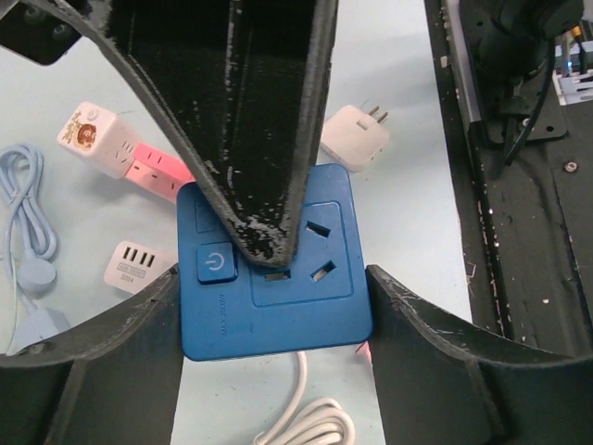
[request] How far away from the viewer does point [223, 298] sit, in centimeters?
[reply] Around 12.1 cm.
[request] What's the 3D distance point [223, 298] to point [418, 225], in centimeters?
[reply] Around 30.7 cm.
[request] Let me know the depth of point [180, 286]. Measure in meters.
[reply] Around 0.123 m.
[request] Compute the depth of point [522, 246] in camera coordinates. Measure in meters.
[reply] Around 0.365 m.
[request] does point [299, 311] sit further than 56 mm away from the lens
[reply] Yep.
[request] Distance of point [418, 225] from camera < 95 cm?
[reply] Yep.
